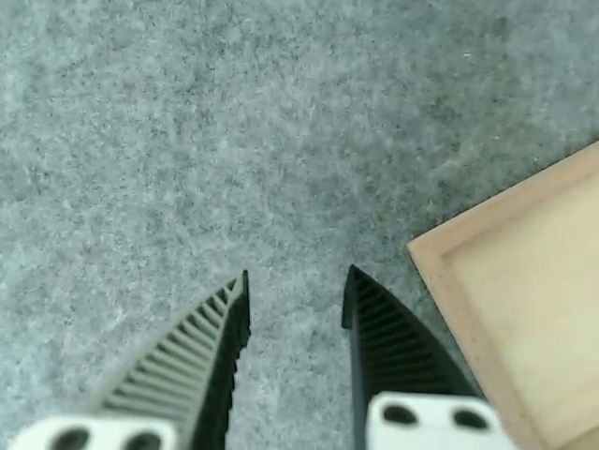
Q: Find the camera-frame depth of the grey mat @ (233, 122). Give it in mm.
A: 181 millimetres
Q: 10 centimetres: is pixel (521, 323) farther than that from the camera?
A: Yes
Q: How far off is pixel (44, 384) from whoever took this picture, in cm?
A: 18.8 centimetres
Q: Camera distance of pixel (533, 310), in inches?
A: 7.1 inches
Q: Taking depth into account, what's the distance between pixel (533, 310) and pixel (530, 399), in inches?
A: 1.5 inches
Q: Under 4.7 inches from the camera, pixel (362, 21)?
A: No
